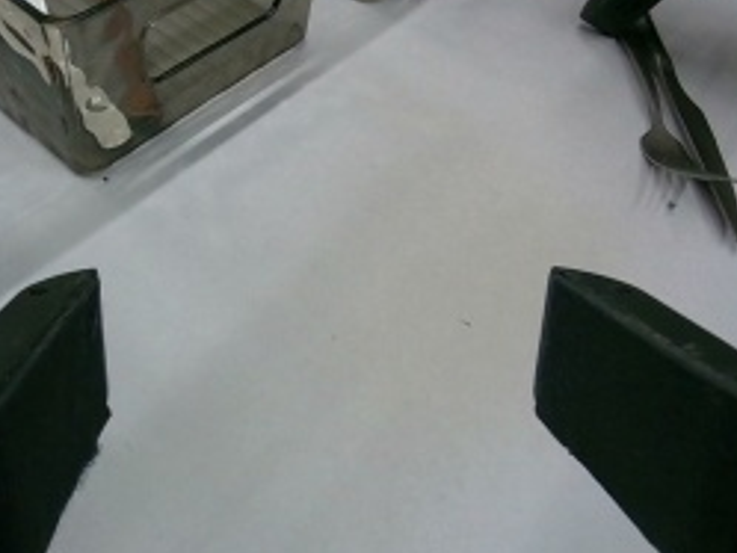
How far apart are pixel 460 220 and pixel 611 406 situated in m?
0.205

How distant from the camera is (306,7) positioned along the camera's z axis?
1.036 ft

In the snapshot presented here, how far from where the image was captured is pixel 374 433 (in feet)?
0.734

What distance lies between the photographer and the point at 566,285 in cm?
9.4

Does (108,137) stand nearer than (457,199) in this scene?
Yes

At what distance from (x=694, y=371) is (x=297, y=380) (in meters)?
0.166

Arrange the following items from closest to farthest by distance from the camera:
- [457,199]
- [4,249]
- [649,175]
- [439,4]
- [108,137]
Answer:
1. [4,249]
2. [108,137]
3. [457,199]
4. [649,175]
5. [439,4]

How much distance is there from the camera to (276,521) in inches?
7.86

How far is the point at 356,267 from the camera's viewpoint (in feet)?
0.858

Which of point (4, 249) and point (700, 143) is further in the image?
point (700, 143)

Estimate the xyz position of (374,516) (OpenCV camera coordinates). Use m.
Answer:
(0.001, 0.076, 0.208)

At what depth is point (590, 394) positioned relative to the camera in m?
0.091

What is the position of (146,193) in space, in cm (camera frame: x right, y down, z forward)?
(-9.3, -3.5, 25.9)

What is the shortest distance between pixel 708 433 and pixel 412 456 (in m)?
0.157

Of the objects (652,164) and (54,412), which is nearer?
(54,412)

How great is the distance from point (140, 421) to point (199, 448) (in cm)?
2.2

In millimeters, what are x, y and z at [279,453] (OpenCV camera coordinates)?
(-30, 59, 212)

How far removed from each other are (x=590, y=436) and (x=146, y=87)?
0.221m

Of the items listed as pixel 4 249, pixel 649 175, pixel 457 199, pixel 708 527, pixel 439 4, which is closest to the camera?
pixel 708 527

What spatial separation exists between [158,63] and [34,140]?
0.072 metres

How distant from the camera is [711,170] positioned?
34.0cm

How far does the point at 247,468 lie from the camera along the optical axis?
0.206m

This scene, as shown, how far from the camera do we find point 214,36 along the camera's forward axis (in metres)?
0.319
